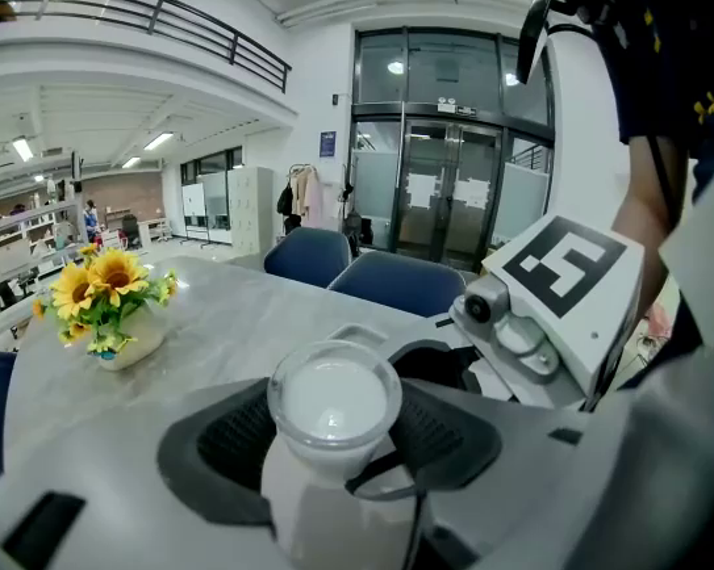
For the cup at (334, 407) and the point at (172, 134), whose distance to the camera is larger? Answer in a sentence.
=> Of the cup at (334, 407) and the point at (172, 134), the one sitting further away is the point at (172, 134).
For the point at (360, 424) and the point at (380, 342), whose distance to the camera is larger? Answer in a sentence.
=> Of the point at (360, 424) and the point at (380, 342), the one sitting further away is the point at (380, 342).
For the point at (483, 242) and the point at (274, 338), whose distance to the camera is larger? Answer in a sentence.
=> Of the point at (483, 242) and the point at (274, 338), the one sitting further away is the point at (483, 242).
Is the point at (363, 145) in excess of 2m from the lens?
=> Yes
